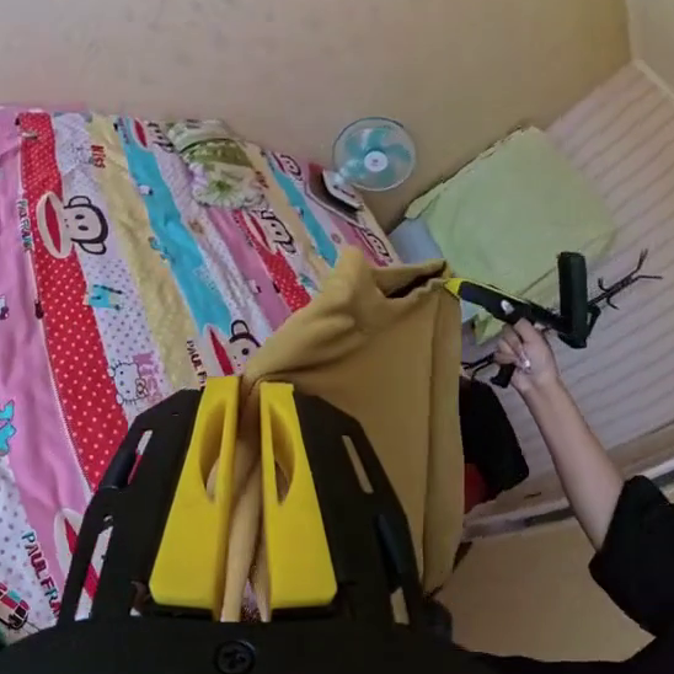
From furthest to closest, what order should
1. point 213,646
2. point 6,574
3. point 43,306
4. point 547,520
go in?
1. point 547,520
2. point 43,306
3. point 6,574
4. point 213,646

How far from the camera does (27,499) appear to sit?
0.359 meters

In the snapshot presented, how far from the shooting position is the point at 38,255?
0.566 meters

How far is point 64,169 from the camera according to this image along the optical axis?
2.331 feet

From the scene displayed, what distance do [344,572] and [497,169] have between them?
2817 millimetres

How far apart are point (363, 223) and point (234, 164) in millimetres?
763

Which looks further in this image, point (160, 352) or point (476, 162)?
point (476, 162)

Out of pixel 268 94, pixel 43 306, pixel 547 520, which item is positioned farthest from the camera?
pixel 547 520

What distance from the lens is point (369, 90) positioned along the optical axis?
4.813 ft

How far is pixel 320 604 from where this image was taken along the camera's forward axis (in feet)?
0.182

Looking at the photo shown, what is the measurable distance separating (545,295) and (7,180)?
281.0 cm

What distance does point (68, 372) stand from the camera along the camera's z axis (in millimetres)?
511

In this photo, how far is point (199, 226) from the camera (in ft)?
3.196

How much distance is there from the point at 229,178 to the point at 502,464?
4.314ft

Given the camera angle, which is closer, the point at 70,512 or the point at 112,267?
the point at 70,512

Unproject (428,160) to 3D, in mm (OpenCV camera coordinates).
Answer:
(652, -1172, 2185)

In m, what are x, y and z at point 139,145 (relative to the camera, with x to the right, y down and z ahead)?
(-0.625, -0.688, 0.967)

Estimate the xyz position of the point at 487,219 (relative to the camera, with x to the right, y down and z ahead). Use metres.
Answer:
(1.074, -0.825, 2.313)

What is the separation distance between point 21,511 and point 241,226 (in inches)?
40.05

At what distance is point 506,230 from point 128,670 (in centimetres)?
266.2

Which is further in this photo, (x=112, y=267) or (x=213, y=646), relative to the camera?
(x=112, y=267)

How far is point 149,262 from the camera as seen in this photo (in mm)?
770

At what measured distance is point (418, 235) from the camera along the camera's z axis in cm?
253.4
